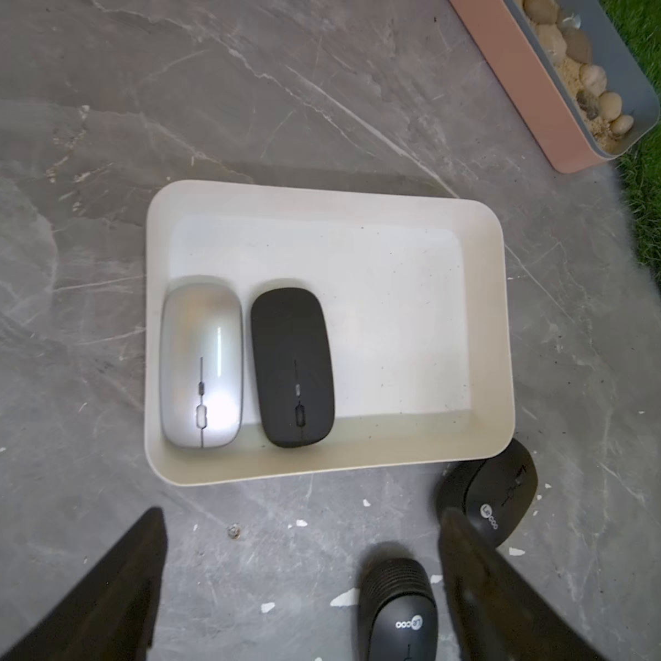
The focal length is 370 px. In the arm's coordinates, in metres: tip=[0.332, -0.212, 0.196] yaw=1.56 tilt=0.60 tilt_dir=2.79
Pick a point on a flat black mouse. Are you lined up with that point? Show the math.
Flat black mouse: at (291, 367)
Spot straight below the gripper: (240, 423)
Gap right in the picture ≈ 0.037 m
Gap up in the picture ≈ 0.036 m
Picture right, in the arm's axes = (cos(yaw), sin(yaw)) = (cos(1.56), sin(1.56)) = (0.011, 1.000)
Picture up, in the arm's axes = (-sin(yaw), cos(yaw)) = (-1.000, 0.011)
Move = gap right × picture right + gap up × picture up = 0.037 × (0.011, 1.000) + 0.036 × (-1.000, 0.011) = (-0.036, 0.037) m
Goal = tip + move = (0.332, -0.212) + (-0.036, 0.037) = (0.296, -0.175) m
Distance to move = √((-0.036)² + 0.037²) = 0.052 m
Lined up (within 0.02 m)? 0.052 ≥ 0.02, so no
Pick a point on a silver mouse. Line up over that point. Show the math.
Silver mouse: at (201, 362)
Spot straight below the gripper: (240, 423)
Gap right in the picture ≈ -0.027 m
Gap up in the picture ≈ 0.040 m
Picture right, in the arm's axes = (cos(yaw), sin(yaw)) = (cos(1.56), sin(1.56)) = (0.011, 1.000)
Picture up, in the arm's axes = (-sin(yaw), cos(yaw)) = (-1.000, 0.011)
Move = gap right × picture right + gap up × picture up = -0.027 × (0.011, 1.000) + 0.040 × (-1.000, 0.011) = (-0.040, -0.027) m
Goal = tip + move = (0.332, -0.212) + (-0.040, -0.027) = (0.292, -0.239) m
Distance to move = √((-0.040)² + (-0.027)²) = 0.048 m
Lined up already (within 0.02 m)? 0.048 ≥ 0.02, so no
